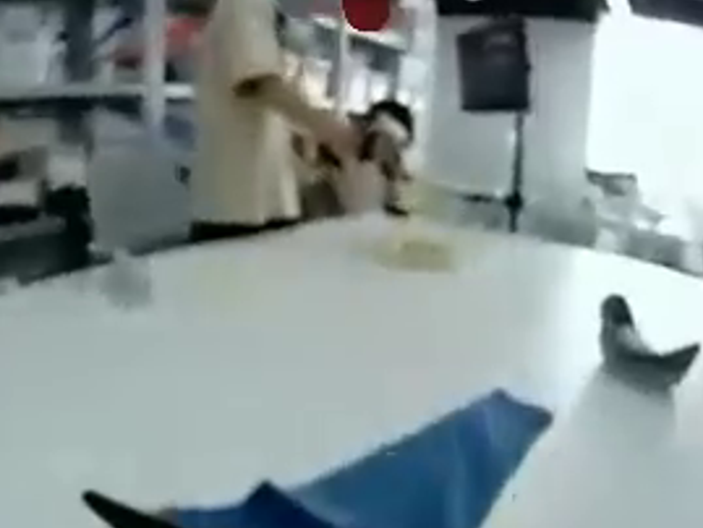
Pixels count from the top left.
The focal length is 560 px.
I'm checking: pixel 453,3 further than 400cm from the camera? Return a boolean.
true
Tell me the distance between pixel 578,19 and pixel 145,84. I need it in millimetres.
4359mm
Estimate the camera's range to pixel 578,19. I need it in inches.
189.7in
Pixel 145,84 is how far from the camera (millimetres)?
2325mm
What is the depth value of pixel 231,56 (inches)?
51.4in
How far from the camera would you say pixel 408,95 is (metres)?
4.846m
